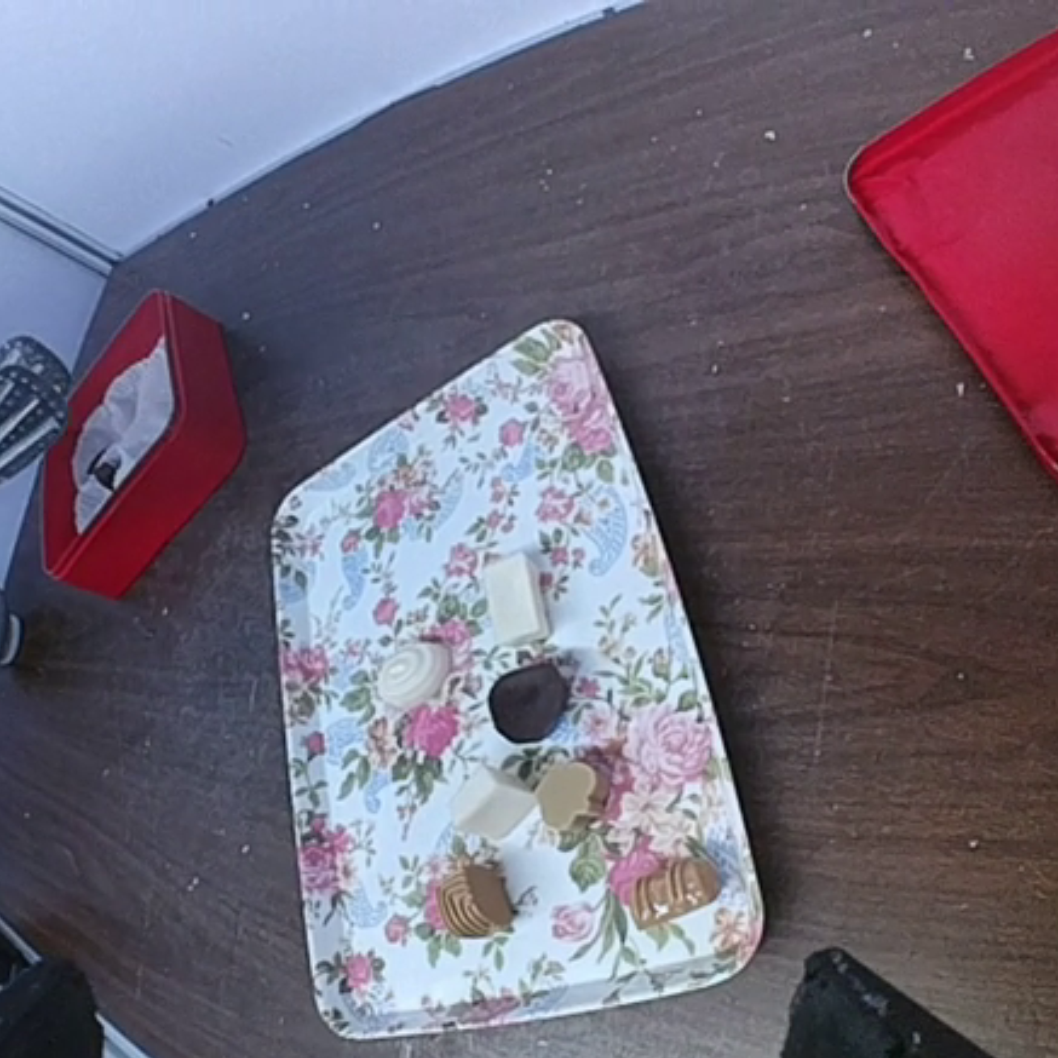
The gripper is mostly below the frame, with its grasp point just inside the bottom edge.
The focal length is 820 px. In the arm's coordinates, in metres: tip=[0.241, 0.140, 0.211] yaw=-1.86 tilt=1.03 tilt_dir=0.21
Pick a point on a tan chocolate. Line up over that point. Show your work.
Tan chocolate: at (683, 884)
Where the gripper would land: (822, 936)
Error right in the picture ≈ -0.041 m
Error up in the picture ≈ 0.023 m
Picture right, in the arm's axes = (cos(yaw), sin(yaw)) = (cos(-1.86), sin(-1.86)) = (-0.285, -0.958)
Picture up, in the arm's axes = (-sin(yaw), cos(yaw)) = (0.958, -0.285)
Move = error right × picture right + error up × picture up = -0.041 × (-0.285, -0.958) + 0.023 × (0.958, -0.285) = (0.034, 0.033) m
New position = tip + move = (0.241, 0.140) + (0.034, 0.033) = (0.275, 0.173) m
Length of the move = √(0.034² + 0.033²) = 0.047 m
Already lined up (within 0.02 m)? 0.047 ≥ 0.02, so no
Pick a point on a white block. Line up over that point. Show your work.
White block: at (516, 604)
Where the gripper would land: (822, 936)
Error right in the picture ≈ -0.101 m
Error up in the picture ≈ 0.143 m
Picture right, in the arm's axes = (cos(yaw), sin(yaw)) = (cos(-1.86), sin(-1.86)) = (-0.285, -0.958)
Picture up, in the arm's axes = (-sin(yaw), cos(yaw)) = (0.958, -0.285)
Move = error right × picture right + error up × picture up = -0.101 × (-0.285, -0.958) + 0.143 × (0.958, -0.285) = (0.166, 0.056) m
New position = tip + move = (0.241, 0.140) + (0.166, 0.056) = (0.407, 0.196) m
Length of the move = √(0.166² + 0.056²) = 0.175 m
Already lined up (within 0.02 m)? 0.175 ≥ 0.02, so no
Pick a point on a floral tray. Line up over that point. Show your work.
Floral tray: at (509, 461)
Where the gripper would land: (822, 936)
Error right in the picture ≈ -0.108 m
Error up in the picture ≈ 0.222 m
Picture right, in the arm's axes = (cos(yaw), sin(yaw)) = (cos(-1.86), sin(-1.86)) = (-0.285, -0.958)
Picture up, in the arm's axes = (-sin(yaw), cos(yaw)) = (0.958, -0.285)
Move = error right × picture right + error up × picture up = -0.108 × (-0.285, -0.958) + 0.222 × (0.958, -0.285) = (0.243, 0.040) m
New position = tip + move = (0.241, 0.140) + (0.243, 0.040) = (0.484, 0.180) m
Length of the move = √(0.243² + 0.040²) = 0.246 m
Already lined up (within 0.02 m)? 0.246 ≥ 0.02, so no
